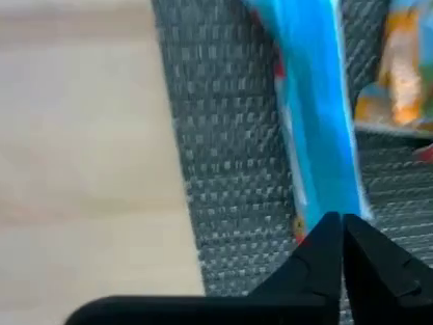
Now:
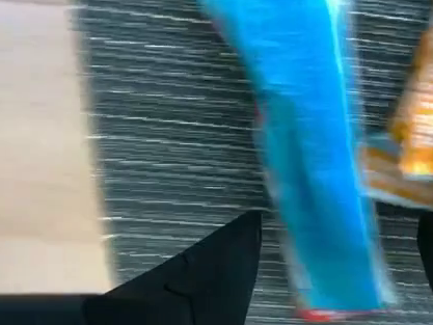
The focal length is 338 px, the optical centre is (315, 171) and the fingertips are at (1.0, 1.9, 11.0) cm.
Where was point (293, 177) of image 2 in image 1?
[304, 112]
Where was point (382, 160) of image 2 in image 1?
[374, 105]
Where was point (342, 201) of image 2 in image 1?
[336, 127]
